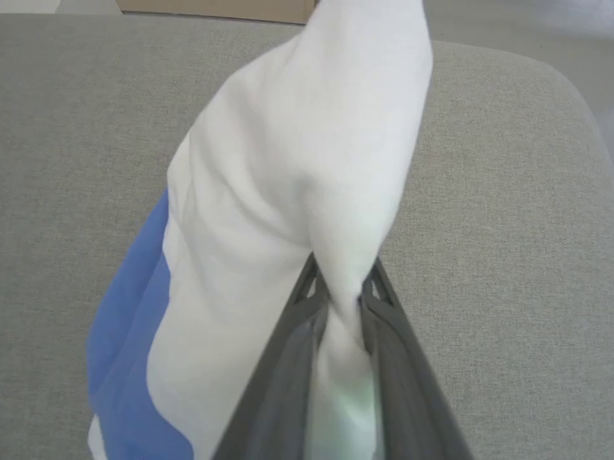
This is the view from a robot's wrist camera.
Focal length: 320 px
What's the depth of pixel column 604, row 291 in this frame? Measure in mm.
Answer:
Around 203 millimetres.
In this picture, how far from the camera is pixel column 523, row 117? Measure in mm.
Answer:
Estimated at 258 millimetres.
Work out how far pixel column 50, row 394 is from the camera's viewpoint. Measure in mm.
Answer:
The camera is 178 millimetres from pixel column 50, row 394.
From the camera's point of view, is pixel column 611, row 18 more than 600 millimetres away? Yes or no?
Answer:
yes
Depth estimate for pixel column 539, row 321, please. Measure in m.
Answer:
The depth is 0.195 metres.
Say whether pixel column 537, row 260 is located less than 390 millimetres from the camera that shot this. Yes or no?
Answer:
yes
